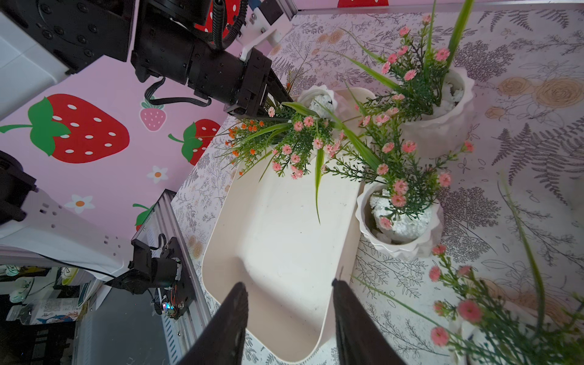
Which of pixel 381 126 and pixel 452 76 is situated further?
pixel 452 76

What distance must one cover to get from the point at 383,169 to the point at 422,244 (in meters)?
0.088

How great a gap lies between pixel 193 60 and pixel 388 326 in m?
0.373

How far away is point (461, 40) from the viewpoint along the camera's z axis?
332 mm

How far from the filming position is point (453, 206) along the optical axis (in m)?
0.265

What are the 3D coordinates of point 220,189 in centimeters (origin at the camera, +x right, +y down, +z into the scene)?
(-18.4, 2.5, 55.9)

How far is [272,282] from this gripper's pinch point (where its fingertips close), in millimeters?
305

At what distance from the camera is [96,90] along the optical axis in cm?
51.4

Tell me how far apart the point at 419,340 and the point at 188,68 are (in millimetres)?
389

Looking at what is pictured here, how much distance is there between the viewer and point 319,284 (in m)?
0.323

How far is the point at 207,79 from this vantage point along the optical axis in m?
0.229

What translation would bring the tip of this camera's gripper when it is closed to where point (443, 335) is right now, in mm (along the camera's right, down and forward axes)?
(95, 39, 30)

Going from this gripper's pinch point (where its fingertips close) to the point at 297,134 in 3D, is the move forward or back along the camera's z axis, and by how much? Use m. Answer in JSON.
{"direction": "forward", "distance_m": 0.142}

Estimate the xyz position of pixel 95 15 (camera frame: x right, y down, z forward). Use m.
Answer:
(-0.160, -0.126, 0.169)

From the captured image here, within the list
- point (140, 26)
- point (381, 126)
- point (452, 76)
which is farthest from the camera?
point (452, 76)

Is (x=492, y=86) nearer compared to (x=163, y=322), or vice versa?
(x=492, y=86)

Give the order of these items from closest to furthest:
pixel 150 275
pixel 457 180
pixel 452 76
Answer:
1. pixel 452 76
2. pixel 457 180
3. pixel 150 275

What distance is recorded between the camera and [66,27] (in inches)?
6.66

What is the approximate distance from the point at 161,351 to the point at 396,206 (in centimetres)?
59.8

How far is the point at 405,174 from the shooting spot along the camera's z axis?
187 mm

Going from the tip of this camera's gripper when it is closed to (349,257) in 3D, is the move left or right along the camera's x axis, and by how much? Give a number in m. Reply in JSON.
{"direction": "right", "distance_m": 0.079}

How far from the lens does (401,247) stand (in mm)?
211

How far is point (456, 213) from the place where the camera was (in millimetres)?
260

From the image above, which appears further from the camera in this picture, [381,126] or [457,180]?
[457,180]

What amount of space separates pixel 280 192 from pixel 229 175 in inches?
7.61

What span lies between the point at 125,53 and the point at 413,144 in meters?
0.271

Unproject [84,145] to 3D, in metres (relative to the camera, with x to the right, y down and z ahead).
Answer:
(-0.549, -0.085, 0.548)
